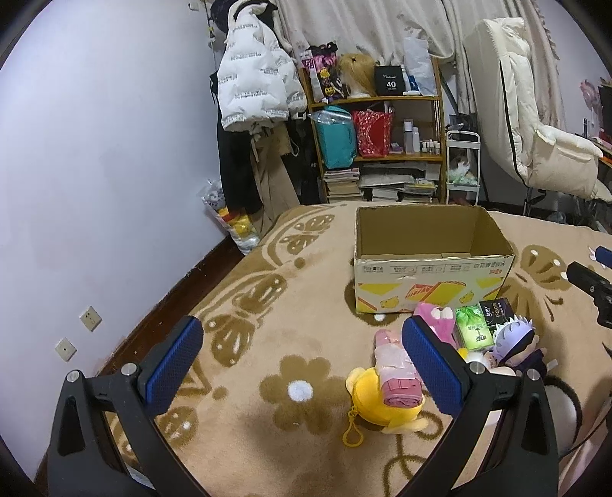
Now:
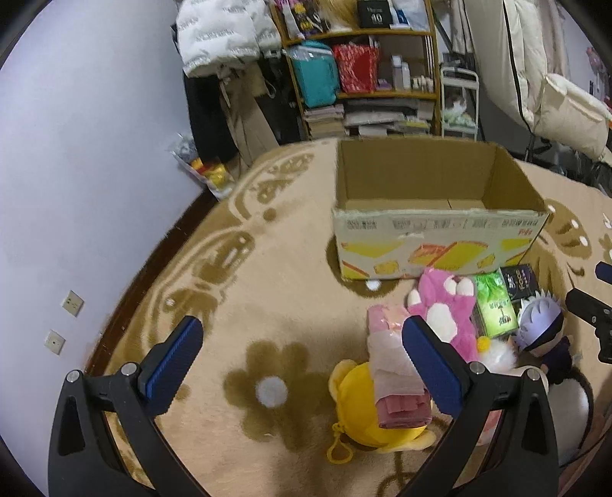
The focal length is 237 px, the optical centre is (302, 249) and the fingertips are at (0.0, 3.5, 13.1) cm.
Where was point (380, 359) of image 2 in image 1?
[384, 359]
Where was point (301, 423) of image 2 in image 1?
[323, 413]
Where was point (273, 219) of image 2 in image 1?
[302, 266]
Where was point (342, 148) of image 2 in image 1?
[360, 214]
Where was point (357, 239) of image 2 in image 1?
[369, 280]
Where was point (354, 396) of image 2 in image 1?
[365, 387]
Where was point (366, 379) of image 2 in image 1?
[374, 375]
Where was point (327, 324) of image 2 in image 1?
[344, 343]
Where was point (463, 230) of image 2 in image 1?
[444, 273]
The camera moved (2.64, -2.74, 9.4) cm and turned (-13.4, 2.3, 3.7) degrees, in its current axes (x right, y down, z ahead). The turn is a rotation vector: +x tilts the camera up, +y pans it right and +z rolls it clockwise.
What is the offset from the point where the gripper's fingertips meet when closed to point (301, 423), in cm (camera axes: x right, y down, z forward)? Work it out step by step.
Match in image 1: (323, 413)
Lens distortion: large, but it has little effect on this depth
With the camera's turn undone = (323, 413) rotated by (13.4, -2.3, -3.7) degrees = (319, 340)
Parallax in y = 340 − 423 = -83 px
Pixels from centre = 340 − 249 = 91 px
Depth = (focal length × move down − pixels from centre × move ahead) / parallax = (237 × (-2.74) − 91 × 9.4) / (-83) = (-649.38 − 855.4) / (-83) = -1504.78 / (-83) = 18.1 cm
Right of the camera ≈ -0.1 cm
Down from the camera ≈ 16.6 cm
Offset = (right, down, depth) − fingertips = (-0.1, 16.6, 18.1) − (0.0, 3.5, 13.1) = (-0.1, 13.1, 5.0) cm
Between the fingers? no
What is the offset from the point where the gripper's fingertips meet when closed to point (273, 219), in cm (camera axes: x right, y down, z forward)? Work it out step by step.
Match in image 1: (302, 266)
Lens distortion: small
With the camera's turn undone = (302, 266) rotated by (13.4, -2.3, -3.7) degrees = (292, 211)
Parallax in x = 292 − 273 = 19 px
Pixels from centre = 292 − 302 = -10 px
Depth = (focal length × move right − pixels from centre × move ahead) / parallax = (237 × 2.64 − (-10) × 9.4) / 19 = (625.68 − (-94)) / 19 = 719.68 / 19 = 37.9 cm
Right of the camera ≈ -4.8 cm
Down from the camera ≈ -4.9 cm
Offset = (right, down, depth) − fingertips = (-4.8, -4.9, 37.9) − (0.0, 3.5, 13.1) = (-4.8, -8.4, 24.8) cm
Between the fingers? no
